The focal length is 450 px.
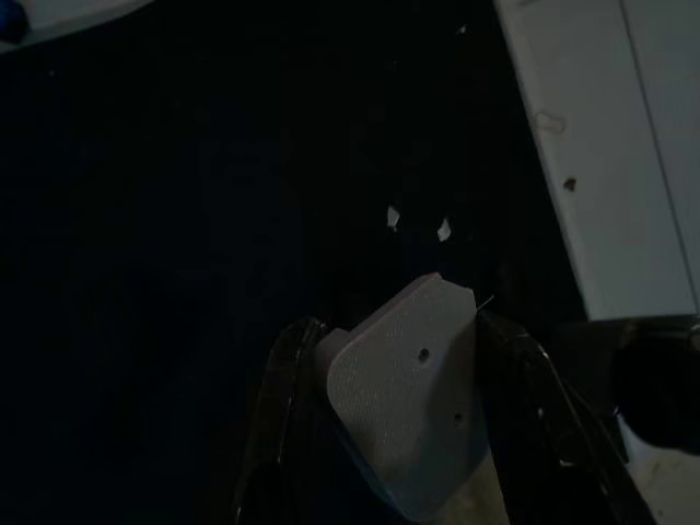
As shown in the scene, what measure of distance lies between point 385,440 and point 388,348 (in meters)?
0.02

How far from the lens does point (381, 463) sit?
9.5 cm

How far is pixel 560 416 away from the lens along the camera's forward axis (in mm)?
71

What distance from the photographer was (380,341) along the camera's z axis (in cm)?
9.5

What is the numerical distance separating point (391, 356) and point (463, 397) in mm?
21

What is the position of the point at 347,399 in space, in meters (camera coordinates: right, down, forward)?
(-0.001, 0.028, 0.091)

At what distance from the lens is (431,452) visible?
0.331 ft

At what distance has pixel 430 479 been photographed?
10.2 centimetres

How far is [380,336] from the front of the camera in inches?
3.72

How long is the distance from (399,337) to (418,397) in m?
0.01

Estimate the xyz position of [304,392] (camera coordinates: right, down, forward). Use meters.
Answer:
(-0.009, 0.025, 0.085)

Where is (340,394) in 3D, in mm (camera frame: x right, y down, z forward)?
(-3, 26, 90)

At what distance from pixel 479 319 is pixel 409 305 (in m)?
0.02

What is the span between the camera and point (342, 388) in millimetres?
90

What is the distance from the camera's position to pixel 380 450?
9.5 centimetres

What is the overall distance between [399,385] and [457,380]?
0.047 feet

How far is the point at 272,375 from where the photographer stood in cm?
8.2
